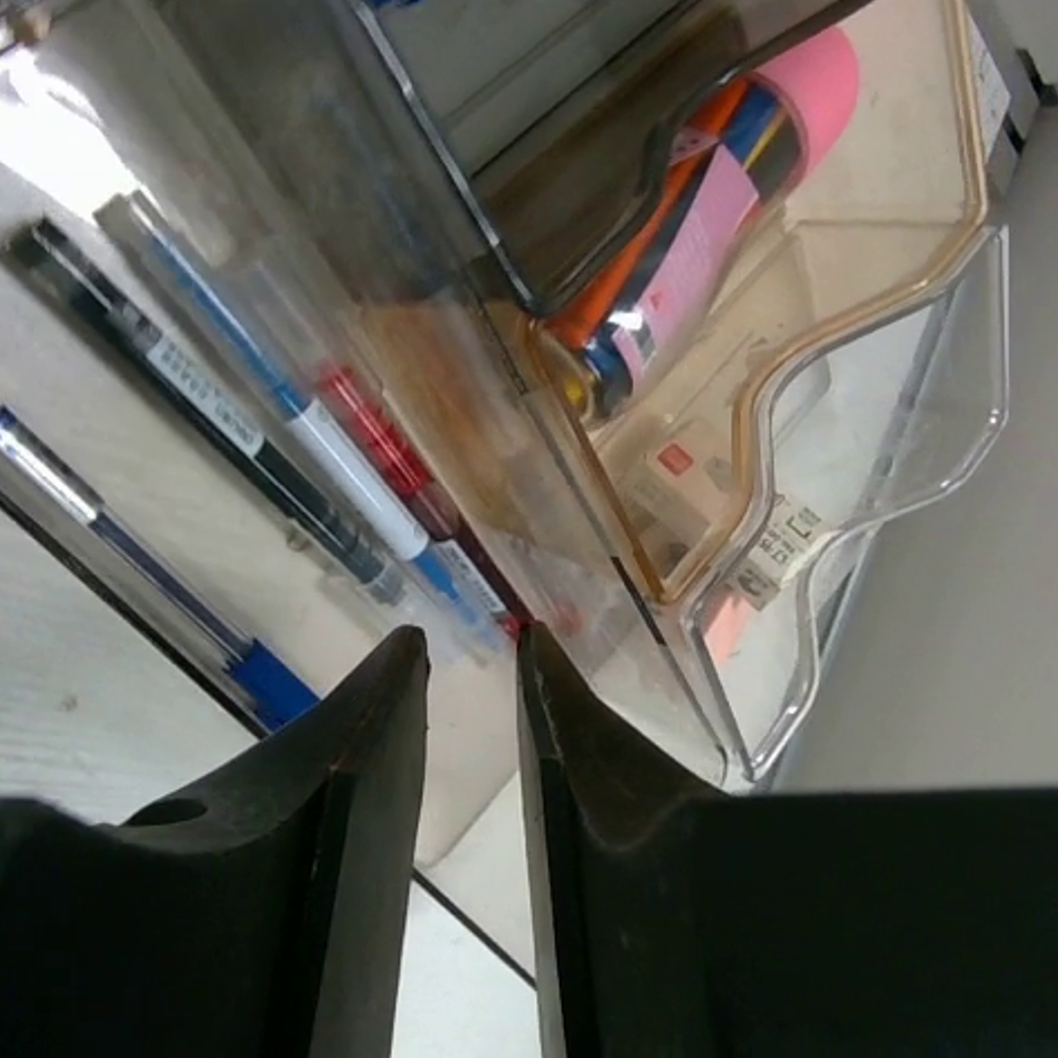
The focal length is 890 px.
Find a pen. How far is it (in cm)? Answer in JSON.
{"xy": [133, 220], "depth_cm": 16.5}
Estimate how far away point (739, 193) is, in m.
0.21
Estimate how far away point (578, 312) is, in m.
0.19
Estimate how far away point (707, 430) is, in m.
0.25
